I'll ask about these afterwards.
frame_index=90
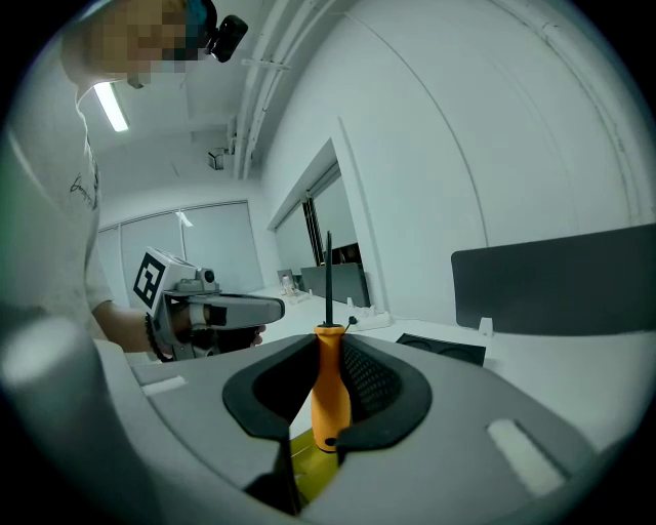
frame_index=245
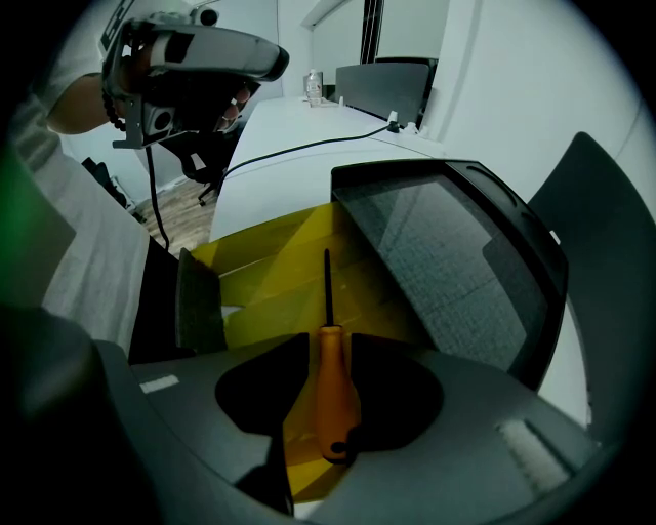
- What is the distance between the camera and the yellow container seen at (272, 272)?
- Roughly 150 mm.
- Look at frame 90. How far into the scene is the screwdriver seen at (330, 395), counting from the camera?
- 101 mm or so.
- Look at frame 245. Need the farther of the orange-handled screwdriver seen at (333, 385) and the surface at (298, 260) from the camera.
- I'd go with the surface at (298, 260).
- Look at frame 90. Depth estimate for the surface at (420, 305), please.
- Approximately 590 mm.
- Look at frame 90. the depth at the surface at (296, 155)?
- Looks like 1261 mm.
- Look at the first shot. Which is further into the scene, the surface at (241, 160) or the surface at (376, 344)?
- The surface at (241, 160) sits farther back.
